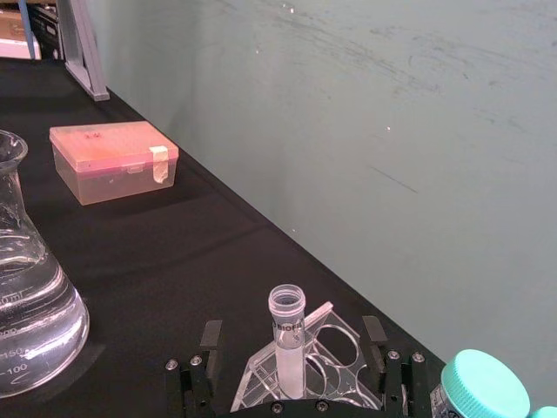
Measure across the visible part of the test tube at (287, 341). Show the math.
Physical span ≈ 1.5 cm
Opposite edges: (275, 341), (304, 341)
Span in pixels = 304 - 275 = 29 px
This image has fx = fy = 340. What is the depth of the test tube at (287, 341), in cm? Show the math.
Distance from the camera = focal length × physical span / span in pixels = 340 × 1.5 / 29 = 17.6 cm
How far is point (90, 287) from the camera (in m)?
0.290
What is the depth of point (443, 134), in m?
0.597
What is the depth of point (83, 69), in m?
0.636
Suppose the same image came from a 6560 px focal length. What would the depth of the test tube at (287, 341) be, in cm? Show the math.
Distance from the camera = focal length × physical span / span in pixels = 6560 × 1.5 / 29 = 339.3 cm
